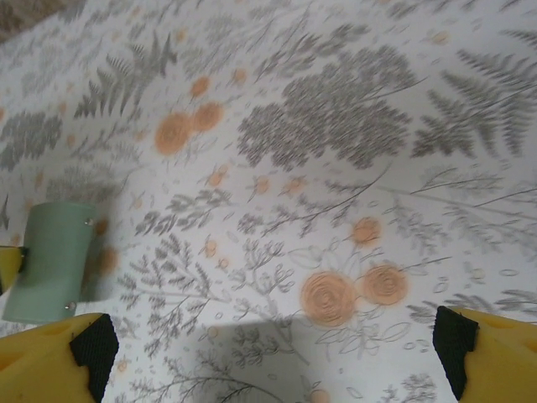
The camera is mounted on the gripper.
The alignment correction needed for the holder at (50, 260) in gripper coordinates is 189 millimetres to the left and 92 millimetres down.
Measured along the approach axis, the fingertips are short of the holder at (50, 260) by 162 millimetres.
